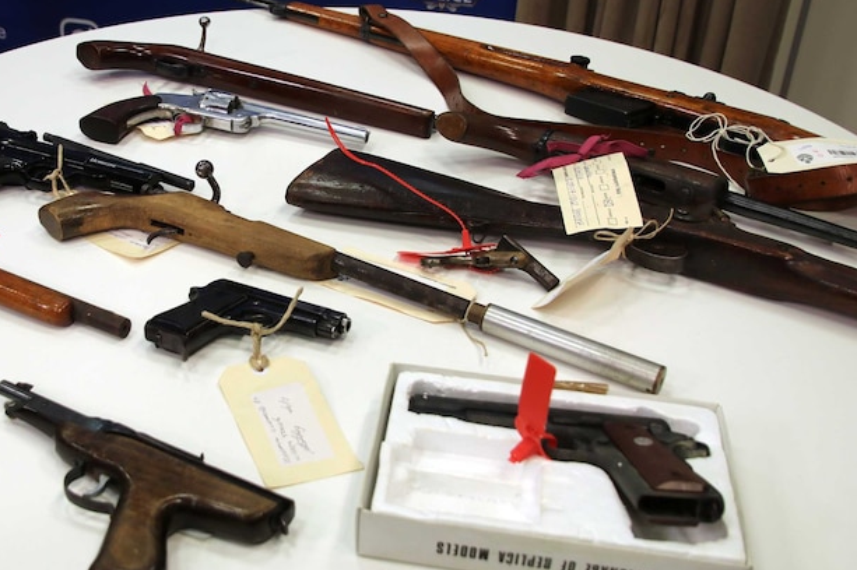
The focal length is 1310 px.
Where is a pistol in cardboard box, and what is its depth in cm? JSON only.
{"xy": [610, 451], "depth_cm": 86.9}
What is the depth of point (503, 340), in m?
1.031
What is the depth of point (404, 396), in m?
0.915
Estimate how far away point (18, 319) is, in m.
1.044
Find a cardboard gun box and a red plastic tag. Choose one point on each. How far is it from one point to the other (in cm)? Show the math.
Cardboard gun box: pixel (540, 499), depth ≈ 84.3 cm
Red plastic tag: pixel (534, 408), depth ≈ 86.8 cm
Gap in the image plane ≈ 5.5 cm
Depth gap = 86.8 - 84.3 = 2.5 cm
Total distance = sqrt(gap in the image plane^2 + depth gap^2) = sqrt(5.5^2 + 2.5^2) = 6.0 cm
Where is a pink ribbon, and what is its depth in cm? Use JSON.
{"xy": [582, 154], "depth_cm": 123.5}
